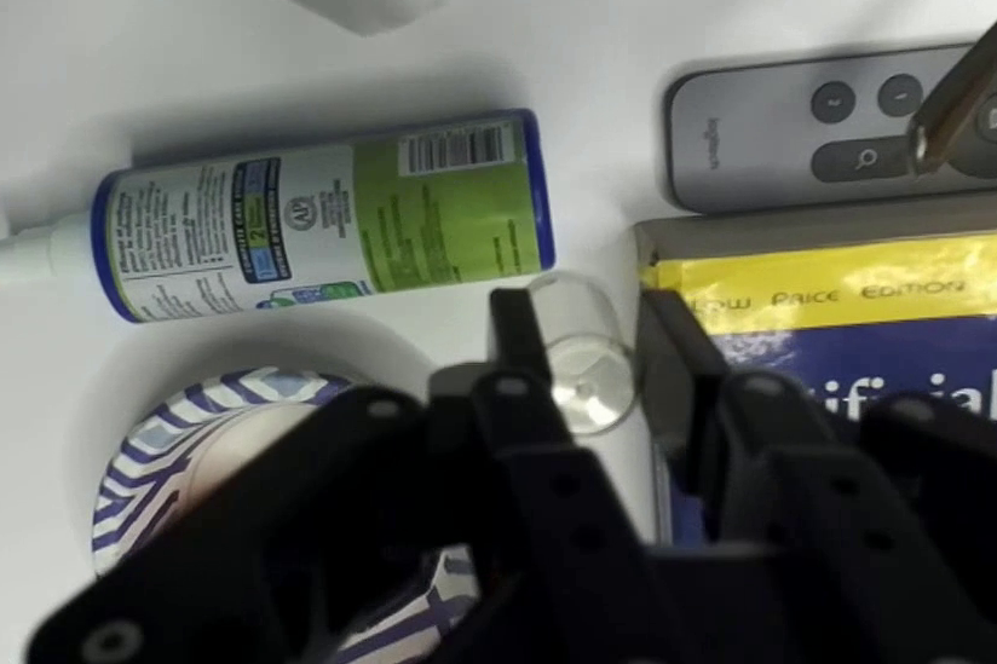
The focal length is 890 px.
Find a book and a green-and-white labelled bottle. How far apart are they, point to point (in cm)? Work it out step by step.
Book: pixel (925, 288), depth ~ 25.2 cm
Green-and-white labelled bottle: pixel (321, 212), depth ~ 25.5 cm
Difference across the image ~ 17.3 cm
Depth difference = 25.5 - 25.2 = 0.3 cm
Straight-line distance = sqrt(difference across the image**2 + depth difference**2) = sqrt(17.3**2 + 0.3**2) = 17.3 cm
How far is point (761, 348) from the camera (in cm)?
26.2
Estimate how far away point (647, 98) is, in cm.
28.6
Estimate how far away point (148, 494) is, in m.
0.318
